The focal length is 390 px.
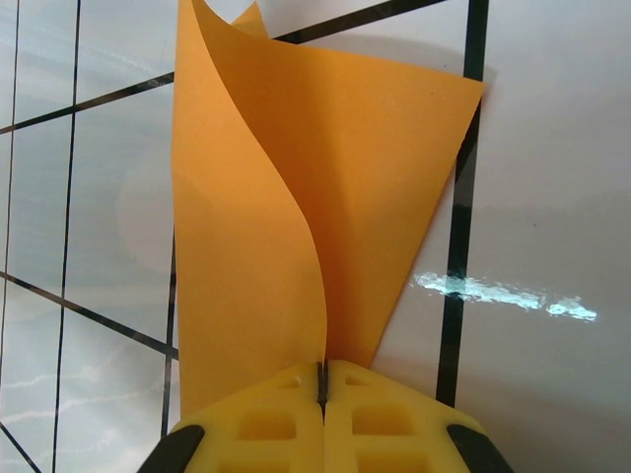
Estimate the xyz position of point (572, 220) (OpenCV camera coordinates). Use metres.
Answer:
(0.045, -0.004, 0.067)

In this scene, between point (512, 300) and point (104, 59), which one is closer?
point (512, 300)

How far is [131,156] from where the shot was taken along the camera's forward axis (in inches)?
6.33

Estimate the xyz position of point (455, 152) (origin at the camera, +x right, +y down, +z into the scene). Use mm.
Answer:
(28, -18, 79)

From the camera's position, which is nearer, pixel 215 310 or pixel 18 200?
pixel 215 310

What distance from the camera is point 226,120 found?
10.1cm

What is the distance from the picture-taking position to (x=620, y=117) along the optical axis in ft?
0.207

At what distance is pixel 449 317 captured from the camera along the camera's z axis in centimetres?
8.0

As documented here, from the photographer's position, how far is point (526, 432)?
7.0 cm

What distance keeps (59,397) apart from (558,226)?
9.34 inches

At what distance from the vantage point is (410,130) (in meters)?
0.083

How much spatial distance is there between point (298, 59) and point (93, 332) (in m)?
0.156

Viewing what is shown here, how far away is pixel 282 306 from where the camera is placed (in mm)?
100

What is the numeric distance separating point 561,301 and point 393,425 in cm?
3.7

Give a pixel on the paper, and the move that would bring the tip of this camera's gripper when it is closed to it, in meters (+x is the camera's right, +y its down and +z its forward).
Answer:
[297,197], offset (-0.006, -0.045, 0.003)

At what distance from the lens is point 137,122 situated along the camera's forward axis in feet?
0.520

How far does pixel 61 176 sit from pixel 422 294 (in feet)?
0.675

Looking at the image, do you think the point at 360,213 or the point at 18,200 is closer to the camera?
the point at 360,213
